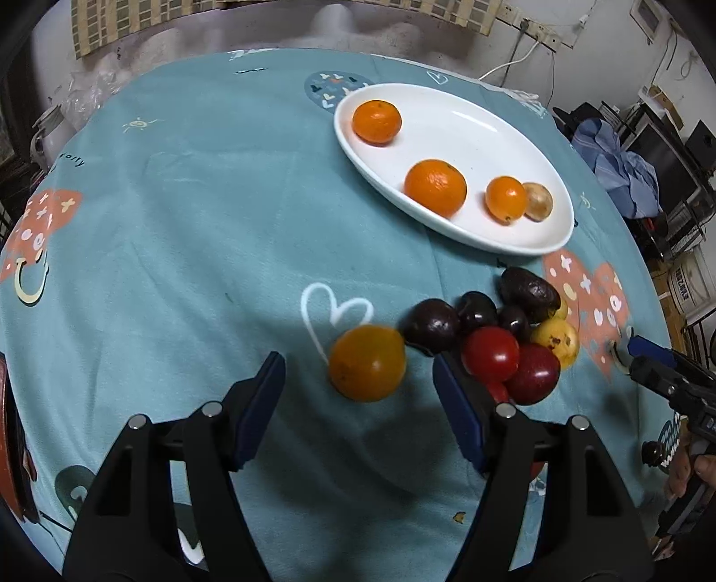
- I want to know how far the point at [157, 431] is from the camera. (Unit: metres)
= 0.063
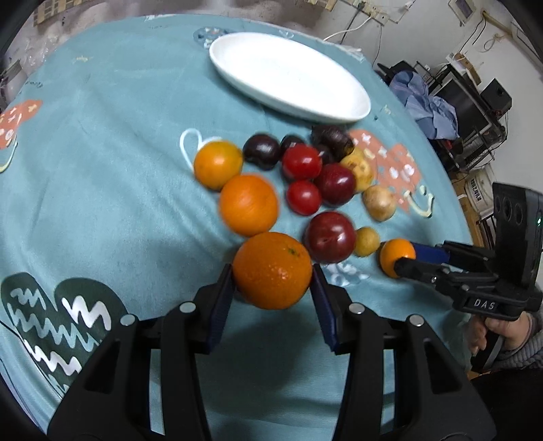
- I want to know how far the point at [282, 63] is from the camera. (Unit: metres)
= 0.285
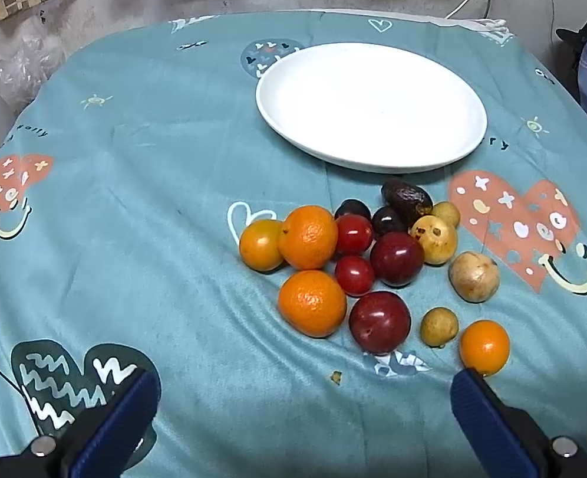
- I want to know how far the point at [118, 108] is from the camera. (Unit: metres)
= 0.417
